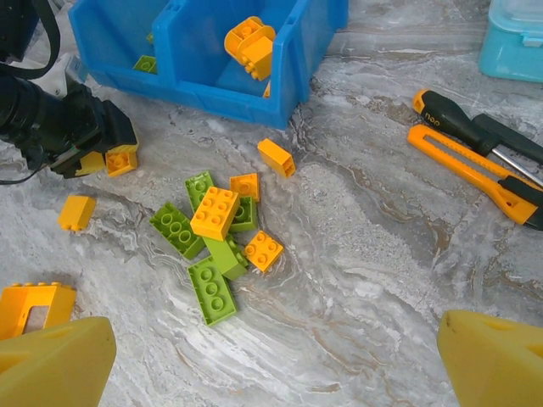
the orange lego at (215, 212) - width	1.4 inches
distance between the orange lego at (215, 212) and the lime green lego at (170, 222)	2.6 inches
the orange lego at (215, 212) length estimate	2.0 inches
